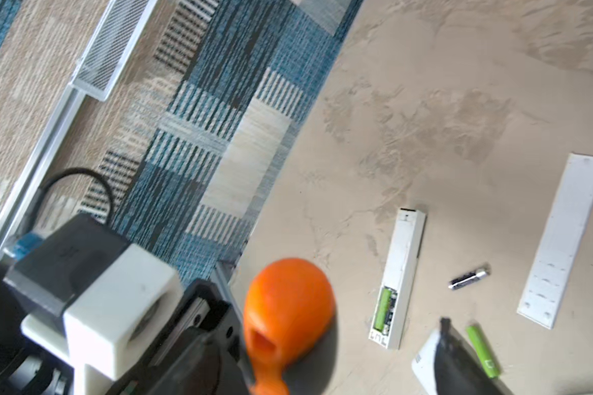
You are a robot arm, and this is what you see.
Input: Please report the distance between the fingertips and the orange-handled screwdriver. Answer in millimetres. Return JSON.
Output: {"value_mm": 41}
